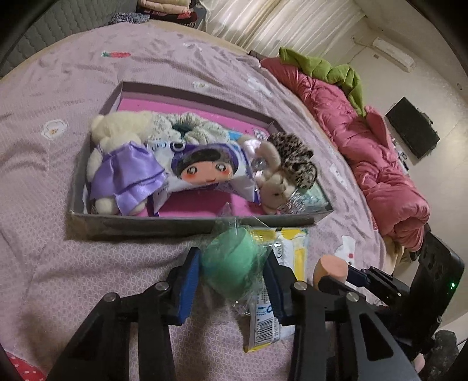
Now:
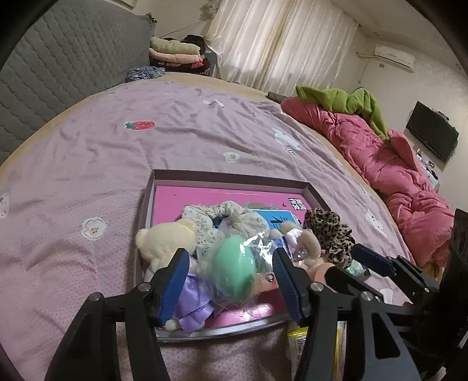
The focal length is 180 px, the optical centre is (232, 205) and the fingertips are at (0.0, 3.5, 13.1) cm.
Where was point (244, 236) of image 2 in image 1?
[202, 137]
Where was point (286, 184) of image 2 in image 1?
[251, 115]
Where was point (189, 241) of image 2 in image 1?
[144, 125]
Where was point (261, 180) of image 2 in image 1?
[226, 104]
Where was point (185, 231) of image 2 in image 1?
[142, 118]
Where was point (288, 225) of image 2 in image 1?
[247, 137]
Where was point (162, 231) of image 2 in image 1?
[120, 113]
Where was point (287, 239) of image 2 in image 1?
[245, 148]
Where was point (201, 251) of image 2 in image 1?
[153, 146]
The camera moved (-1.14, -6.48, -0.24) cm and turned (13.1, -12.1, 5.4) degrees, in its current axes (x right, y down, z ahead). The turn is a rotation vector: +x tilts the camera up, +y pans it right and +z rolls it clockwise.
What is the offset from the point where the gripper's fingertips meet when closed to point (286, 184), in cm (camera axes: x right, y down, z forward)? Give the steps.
Match in image 1: (251, 115)
Lens distortion: too large to triangulate
Depth ≈ 33.7 cm
Right of the camera ≈ 10.5 cm
Down from the camera ≈ -4.1 cm
From the fingertips = (right, down, depth) - fingertips = (10.5, -4.1, 33.7) - (0.0, 3.5, 13.1) = (10.5, -7.6, 20.6) cm
Would closing now pinch that exact spot? no
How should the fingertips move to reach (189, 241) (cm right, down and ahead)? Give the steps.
Match in image 1: (144, 125)
Lens distortion: too large to triangulate
Depth ≈ 16.7 cm
Right of the camera ≈ -4.0 cm
Down from the camera ≈ 3.5 cm
From the fingertips = (right, down, depth) - fingertips = (-4.0, 3.5, 16.7) - (0.0, 3.5, 13.1) = (-4.0, 0.0, 3.6) cm
Would closing now pinch that exact spot? no
